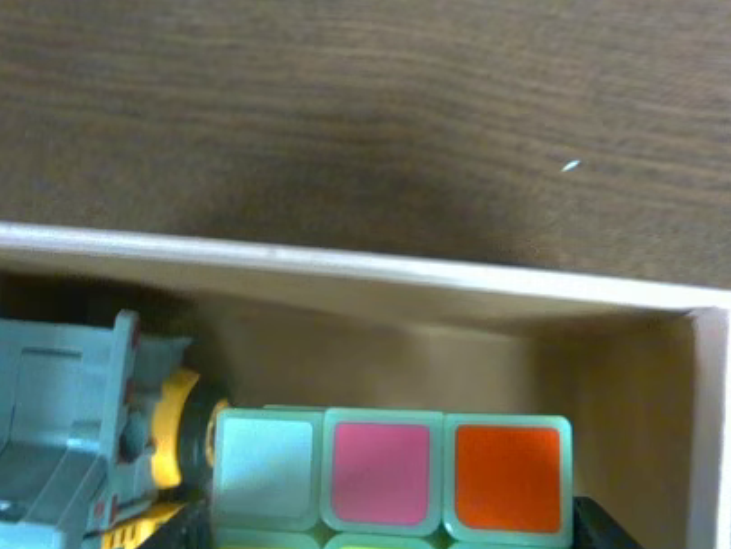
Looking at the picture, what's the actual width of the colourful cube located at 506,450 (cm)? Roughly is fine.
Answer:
2 cm
